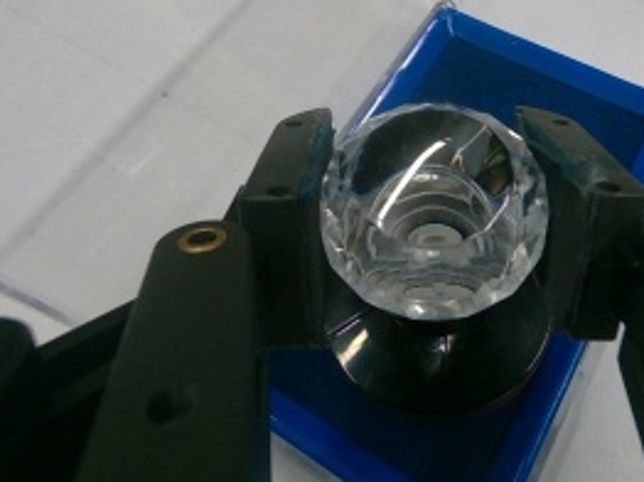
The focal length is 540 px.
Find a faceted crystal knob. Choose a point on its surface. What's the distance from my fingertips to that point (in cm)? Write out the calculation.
Where the fingertips would meet: pixel (419, 166), depth ~ 10.8 cm
Faceted crystal knob: pixel (463, 269), depth ~ 9.0 cm
Forward = object depth - fingertip depth = 9.0 - 10.8 = -1.8 cm
Right of the fingertips ~ 0.7 cm
Down from the fingertips ~ 1.8 cm
Distance = sqrt(forward**2 + right**2 + down**2) = sqrt((-1.8)**2 + 0.7**2 + 1.8**2) = 2.6 cm
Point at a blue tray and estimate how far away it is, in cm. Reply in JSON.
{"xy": [473, 67], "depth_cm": 16.5}
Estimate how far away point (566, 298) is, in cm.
8.8
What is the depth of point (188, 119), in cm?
17.9
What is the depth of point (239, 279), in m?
0.070
